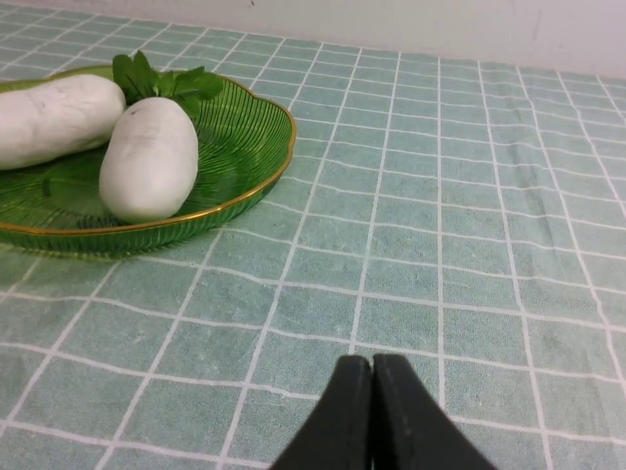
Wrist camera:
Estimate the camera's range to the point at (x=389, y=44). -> around 74.6 centimeters
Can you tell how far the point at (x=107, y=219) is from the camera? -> around 40.5 centimeters
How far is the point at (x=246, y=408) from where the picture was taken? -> around 27.9 centimeters
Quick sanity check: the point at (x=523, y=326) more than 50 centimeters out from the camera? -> no
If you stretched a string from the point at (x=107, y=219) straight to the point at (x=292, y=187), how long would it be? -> around 13.2 centimeters
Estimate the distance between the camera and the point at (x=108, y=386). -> around 28.8 centimeters
